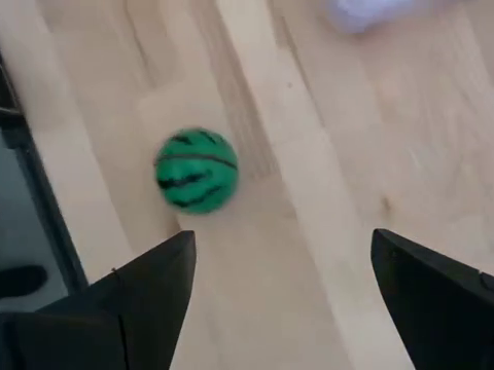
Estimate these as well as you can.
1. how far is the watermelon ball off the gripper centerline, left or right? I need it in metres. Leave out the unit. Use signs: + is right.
-0.045
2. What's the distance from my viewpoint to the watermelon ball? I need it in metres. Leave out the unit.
0.218
